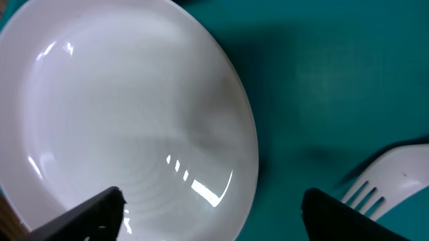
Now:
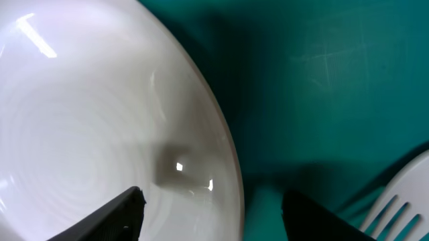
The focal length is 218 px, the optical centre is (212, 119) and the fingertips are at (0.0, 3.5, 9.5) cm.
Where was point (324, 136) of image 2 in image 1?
[319, 132]
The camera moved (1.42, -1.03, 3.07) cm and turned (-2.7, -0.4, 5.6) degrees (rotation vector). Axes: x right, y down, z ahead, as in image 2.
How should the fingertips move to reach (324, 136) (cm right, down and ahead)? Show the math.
In image 1: (319, 132)
Lens distortion: small
Without the rotation = (319, 132) rotated by (2.7, 0.4, -5.6) degrees = (321, 111)
Parallax in y = 111 − 136 = -25 px
Pixels from centre = 111 − 119 = -8 px
Depth = (focal length × move down − pixels from centre × move ahead) / parallax = (218 × (-1.03) − (-8) × 3.07) / (-25) = (-224.54 − (-24.56)) / (-25) = -199.98 / (-25) = 8.0 cm
Right of the camera = (x − centre x) × depth / focal length = (324 − 212) × 8.0 / 218 = 4.1 cm
Down from the camera = (y − centre y) × depth / focal length = (136 − 119) × 8.0 / 218 = 0.6 cm
Offset = (right, down, depth) − fingertips = (4.1, 0.6, 8.0) − (0.0, 3.5, 9.5) = (4.1, -2.9, -1.5) cm
Between the fingers? no
